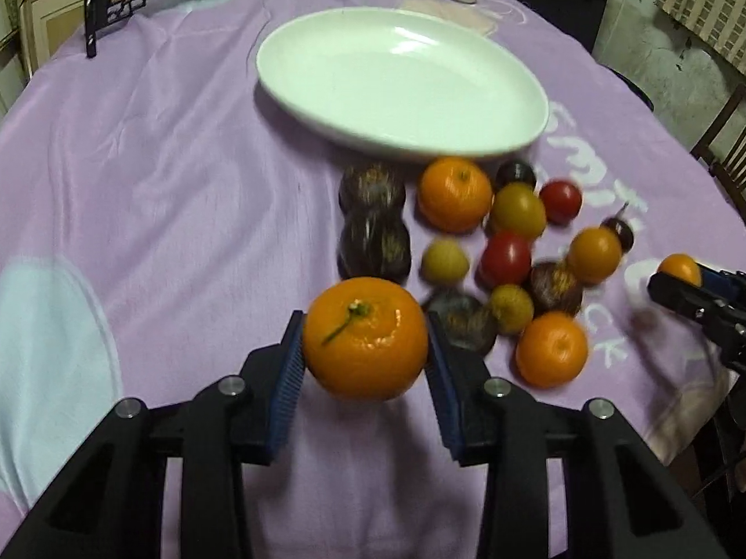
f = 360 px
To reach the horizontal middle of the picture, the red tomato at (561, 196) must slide left.
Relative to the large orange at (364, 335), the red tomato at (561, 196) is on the right in the image.
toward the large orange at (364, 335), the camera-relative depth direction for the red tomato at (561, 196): closer
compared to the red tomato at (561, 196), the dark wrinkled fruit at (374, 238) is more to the left in this shot.
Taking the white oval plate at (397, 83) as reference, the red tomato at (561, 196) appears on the right side in the photo.
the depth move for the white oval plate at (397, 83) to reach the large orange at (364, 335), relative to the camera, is closer
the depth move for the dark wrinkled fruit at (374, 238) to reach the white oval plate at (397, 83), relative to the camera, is farther
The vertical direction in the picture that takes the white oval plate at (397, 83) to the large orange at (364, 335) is down.
